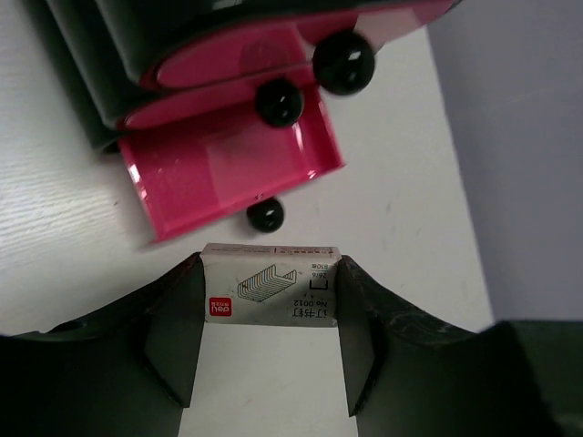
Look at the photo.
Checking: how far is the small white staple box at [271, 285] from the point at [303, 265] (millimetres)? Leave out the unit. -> 15
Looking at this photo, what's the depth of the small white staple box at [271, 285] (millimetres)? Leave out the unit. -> 138
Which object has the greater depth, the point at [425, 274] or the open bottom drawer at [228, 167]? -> point at [425, 274]
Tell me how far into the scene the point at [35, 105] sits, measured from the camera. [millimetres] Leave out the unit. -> 228
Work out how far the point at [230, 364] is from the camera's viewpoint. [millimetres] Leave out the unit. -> 291
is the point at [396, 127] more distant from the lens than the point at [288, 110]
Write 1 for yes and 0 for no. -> 1
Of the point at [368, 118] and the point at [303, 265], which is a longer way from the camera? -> point at [368, 118]
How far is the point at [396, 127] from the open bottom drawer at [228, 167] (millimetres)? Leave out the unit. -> 239
